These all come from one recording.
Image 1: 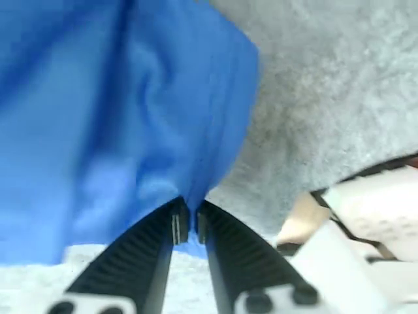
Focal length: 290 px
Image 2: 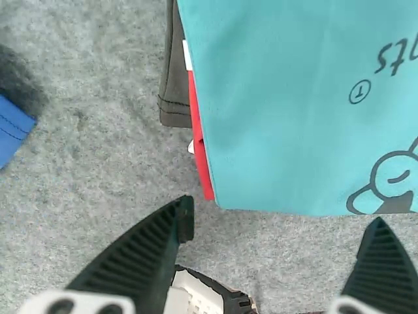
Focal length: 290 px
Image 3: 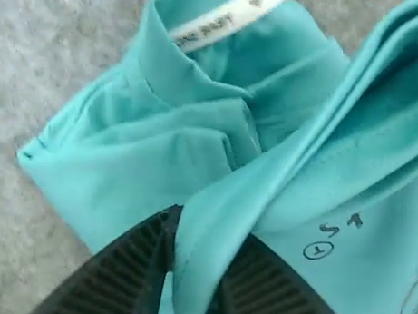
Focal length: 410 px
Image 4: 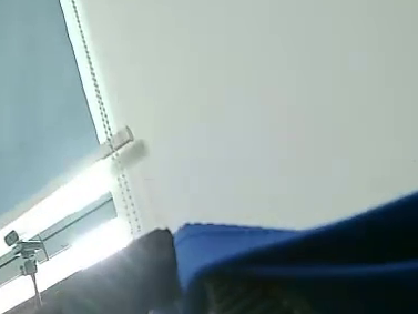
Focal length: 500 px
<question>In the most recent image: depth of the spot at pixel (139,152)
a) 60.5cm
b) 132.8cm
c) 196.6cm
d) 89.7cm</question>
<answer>d</answer>
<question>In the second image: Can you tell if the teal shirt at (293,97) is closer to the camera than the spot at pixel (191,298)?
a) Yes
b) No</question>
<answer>a</answer>
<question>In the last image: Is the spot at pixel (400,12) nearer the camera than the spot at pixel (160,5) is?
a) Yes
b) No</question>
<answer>a</answer>
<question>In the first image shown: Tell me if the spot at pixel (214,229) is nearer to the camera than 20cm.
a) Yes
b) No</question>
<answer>a</answer>
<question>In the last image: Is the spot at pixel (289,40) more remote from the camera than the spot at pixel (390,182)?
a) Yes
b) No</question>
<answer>a</answer>
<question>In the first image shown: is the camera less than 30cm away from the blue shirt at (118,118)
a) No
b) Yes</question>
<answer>b</answer>
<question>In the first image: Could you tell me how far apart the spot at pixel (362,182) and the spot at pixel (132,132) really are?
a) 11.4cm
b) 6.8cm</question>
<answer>a</answer>
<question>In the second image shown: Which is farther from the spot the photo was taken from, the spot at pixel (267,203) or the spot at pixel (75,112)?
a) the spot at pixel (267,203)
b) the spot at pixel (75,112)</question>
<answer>b</answer>
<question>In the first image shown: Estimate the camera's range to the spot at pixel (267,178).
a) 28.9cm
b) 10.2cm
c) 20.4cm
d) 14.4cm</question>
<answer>d</answer>
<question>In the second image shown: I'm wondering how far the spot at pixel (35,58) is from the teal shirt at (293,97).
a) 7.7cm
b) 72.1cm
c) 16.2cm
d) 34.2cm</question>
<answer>c</answer>
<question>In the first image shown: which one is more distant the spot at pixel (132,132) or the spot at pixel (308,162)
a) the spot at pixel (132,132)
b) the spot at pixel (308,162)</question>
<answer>b</answer>
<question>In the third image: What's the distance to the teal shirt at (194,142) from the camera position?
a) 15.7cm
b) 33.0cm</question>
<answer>a</answer>
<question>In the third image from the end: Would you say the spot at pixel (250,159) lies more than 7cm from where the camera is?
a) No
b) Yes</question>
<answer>b</answer>
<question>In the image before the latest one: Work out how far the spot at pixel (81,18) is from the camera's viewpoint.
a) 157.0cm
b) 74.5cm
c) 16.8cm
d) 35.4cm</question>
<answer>c</answer>
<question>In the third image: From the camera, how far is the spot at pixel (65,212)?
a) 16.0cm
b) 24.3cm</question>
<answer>a</answer>
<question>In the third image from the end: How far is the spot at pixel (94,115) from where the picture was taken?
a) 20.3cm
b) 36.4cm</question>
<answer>a</answer>
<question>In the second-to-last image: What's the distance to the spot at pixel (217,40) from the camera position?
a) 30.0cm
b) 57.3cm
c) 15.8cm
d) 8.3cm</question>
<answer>c</answer>
